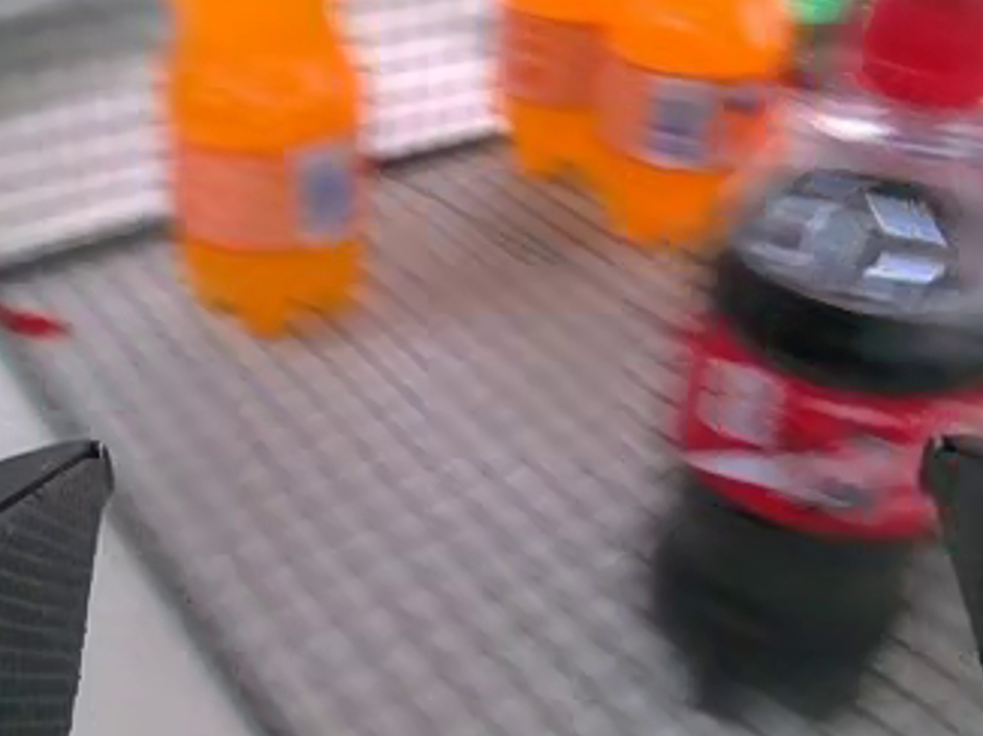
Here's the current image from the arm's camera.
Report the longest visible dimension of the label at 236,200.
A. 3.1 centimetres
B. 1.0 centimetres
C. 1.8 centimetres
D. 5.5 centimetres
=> D
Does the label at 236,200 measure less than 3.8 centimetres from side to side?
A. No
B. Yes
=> B
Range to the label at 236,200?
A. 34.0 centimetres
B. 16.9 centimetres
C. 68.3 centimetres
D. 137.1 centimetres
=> A
